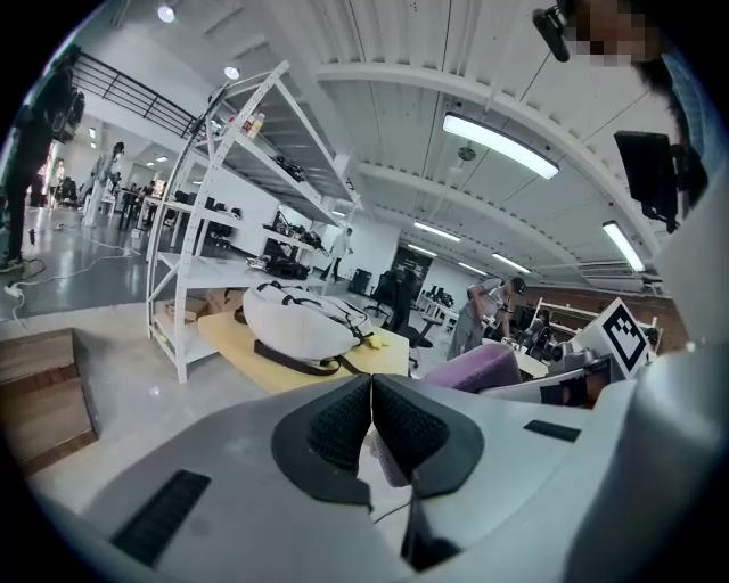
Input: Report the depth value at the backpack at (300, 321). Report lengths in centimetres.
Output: Depth: 40.8 cm.
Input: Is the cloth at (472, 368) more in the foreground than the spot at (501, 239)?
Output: yes
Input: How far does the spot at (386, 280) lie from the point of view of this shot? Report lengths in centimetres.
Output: The spot at (386, 280) sits about 443.9 cm away.
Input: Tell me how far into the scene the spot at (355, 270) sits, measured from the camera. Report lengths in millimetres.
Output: It's roughly 5480 mm from the lens.
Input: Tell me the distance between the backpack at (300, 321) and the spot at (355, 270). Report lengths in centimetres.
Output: I'd say 513.0 cm.
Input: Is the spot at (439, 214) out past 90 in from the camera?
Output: yes
